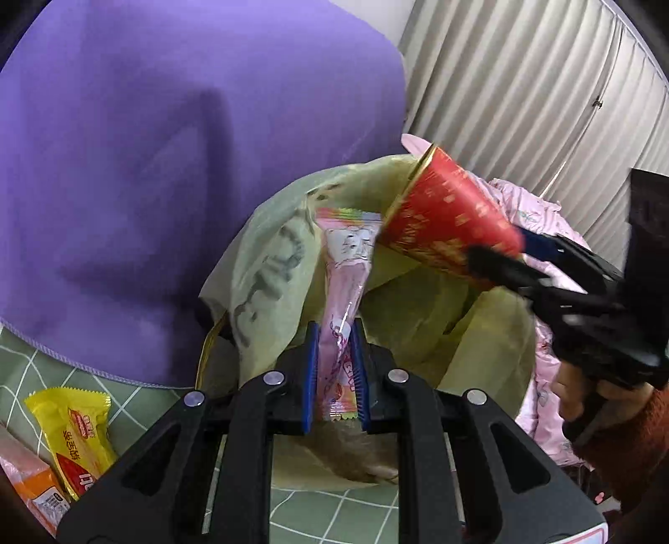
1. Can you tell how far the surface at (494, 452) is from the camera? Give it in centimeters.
About 4 centimeters
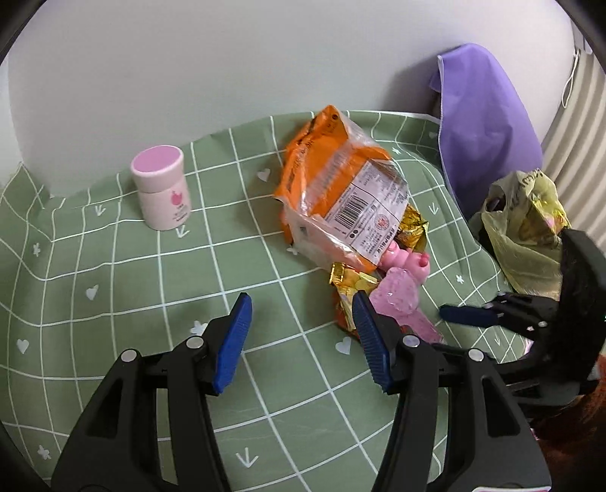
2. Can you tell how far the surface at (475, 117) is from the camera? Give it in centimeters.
About 26 centimeters
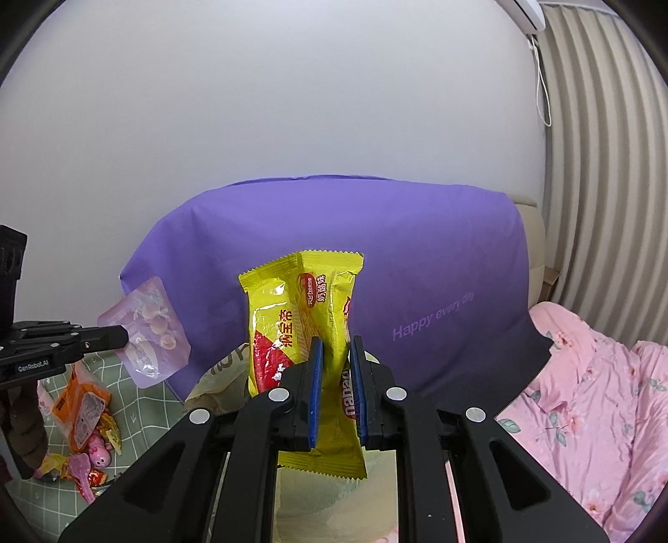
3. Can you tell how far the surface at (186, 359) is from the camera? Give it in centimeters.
About 17 centimeters
